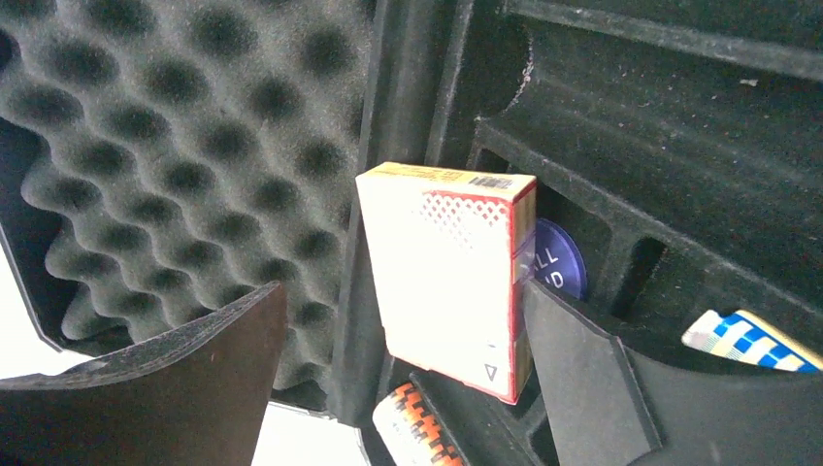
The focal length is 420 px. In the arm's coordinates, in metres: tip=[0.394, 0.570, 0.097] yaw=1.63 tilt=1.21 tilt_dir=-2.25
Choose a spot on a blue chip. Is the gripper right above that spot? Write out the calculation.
Blue chip: at (555, 261)
Where the gripper would land: (445, 284)
Error right in the image ≈ 0.014 m
Error up in the image ≈ 0.007 m
Image right, in the arm's axes = (cos(yaw), sin(yaw)) = (cos(1.63), sin(1.63)) = (-0.059, 0.998)
Image up, in the arm's axes = (-sin(yaw), cos(yaw)) = (-0.998, -0.059)
Move = error right × image right + error up × image up = 0.014 × (-0.059, 0.998) + 0.007 × (-0.998, -0.059) = (-0.008, 0.014) m
Goal = tip + move = (0.394, 0.570) + (-0.008, 0.014) = (0.386, 0.584) m
Length of the move = √((-0.008)² + 0.014²) = 0.016 m
Lined up (within 0.02 m)? 0.016 < 0.02, so yes
